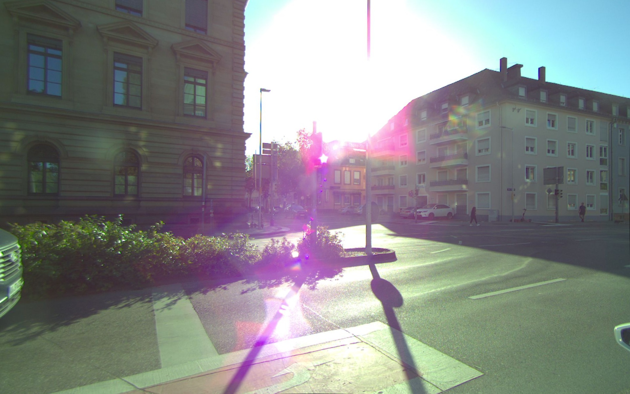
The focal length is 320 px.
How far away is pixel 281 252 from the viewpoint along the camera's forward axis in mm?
7454

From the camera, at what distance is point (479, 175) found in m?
33.3

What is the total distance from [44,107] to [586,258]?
2179cm

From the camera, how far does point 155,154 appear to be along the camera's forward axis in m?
17.8

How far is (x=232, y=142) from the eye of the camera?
65.8 feet

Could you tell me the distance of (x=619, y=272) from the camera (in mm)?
6994

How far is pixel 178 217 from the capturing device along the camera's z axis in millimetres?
18233

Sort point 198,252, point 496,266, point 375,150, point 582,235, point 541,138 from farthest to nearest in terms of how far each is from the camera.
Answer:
point 375,150 → point 541,138 → point 582,235 → point 496,266 → point 198,252

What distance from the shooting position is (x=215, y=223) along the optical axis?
760 inches

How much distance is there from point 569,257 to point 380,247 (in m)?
5.04

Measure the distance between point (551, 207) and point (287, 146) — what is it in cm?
3842

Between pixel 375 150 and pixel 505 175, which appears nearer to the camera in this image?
pixel 505 175

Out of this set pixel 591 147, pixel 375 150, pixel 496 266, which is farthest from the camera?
pixel 375 150

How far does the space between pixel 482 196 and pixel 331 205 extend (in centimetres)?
2748

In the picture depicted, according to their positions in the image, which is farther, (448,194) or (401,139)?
(401,139)

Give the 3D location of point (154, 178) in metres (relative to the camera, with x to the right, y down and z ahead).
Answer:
(-8.94, -1.12, 17.75)

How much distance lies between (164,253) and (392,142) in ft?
140

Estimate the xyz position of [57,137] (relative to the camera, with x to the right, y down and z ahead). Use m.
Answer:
(-12.55, -2.89, 15.64)

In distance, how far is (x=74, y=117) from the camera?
15918 mm

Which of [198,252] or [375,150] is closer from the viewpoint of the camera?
[198,252]

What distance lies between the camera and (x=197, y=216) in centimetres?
1890

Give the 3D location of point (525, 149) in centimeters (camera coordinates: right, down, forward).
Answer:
(2084, -478, 3232)

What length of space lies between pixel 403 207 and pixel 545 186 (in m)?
13.5
